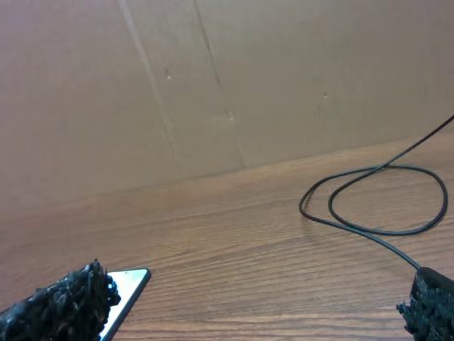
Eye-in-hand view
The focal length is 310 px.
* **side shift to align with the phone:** Left: 17.8 cm.
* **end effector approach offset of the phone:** 23.5 cm.
